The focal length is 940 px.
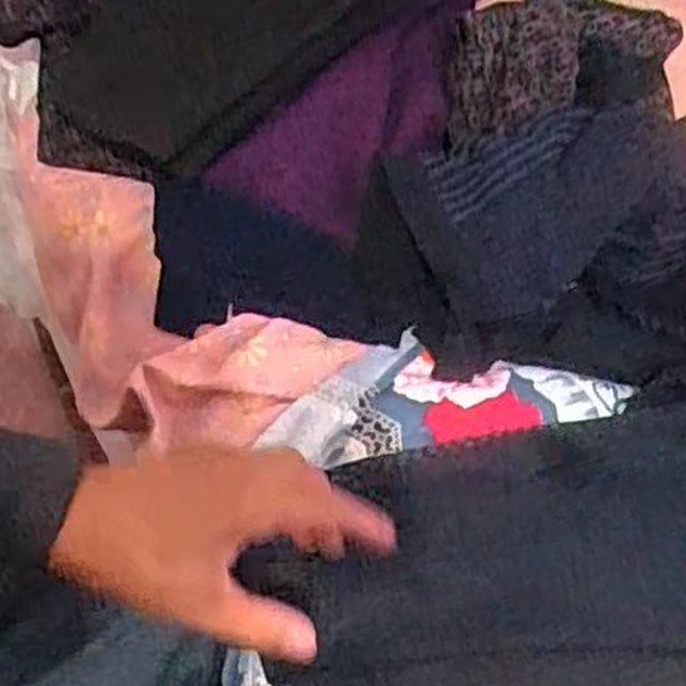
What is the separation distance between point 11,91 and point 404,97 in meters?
0.359

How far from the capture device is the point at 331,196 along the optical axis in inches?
25.26

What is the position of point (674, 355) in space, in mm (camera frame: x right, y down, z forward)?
(221, 10, 621)

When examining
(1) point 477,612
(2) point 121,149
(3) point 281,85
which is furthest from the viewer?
(2) point 121,149

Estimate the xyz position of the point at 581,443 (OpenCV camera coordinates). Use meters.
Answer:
(0.156, 0.066, 0.604)

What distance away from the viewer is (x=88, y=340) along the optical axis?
694 millimetres

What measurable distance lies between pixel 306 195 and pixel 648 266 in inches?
9.12

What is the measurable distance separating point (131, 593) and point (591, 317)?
1.187ft

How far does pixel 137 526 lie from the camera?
42.9 cm

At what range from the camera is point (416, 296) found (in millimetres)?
647

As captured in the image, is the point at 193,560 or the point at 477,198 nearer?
the point at 193,560

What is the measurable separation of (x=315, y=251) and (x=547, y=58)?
19.3 centimetres

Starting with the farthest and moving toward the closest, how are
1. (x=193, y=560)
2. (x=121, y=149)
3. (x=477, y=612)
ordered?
(x=121, y=149), (x=477, y=612), (x=193, y=560)

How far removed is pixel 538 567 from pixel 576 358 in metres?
0.158

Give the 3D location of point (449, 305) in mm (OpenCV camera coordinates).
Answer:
(73, -24, 644)

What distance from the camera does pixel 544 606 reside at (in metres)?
0.531

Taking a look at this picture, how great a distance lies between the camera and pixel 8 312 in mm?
1107

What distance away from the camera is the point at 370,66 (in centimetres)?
63.9

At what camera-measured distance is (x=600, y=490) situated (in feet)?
1.900

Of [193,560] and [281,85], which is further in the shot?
[281,85]

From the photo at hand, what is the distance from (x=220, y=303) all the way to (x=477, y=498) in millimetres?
222

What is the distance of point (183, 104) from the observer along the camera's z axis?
794 millimetres
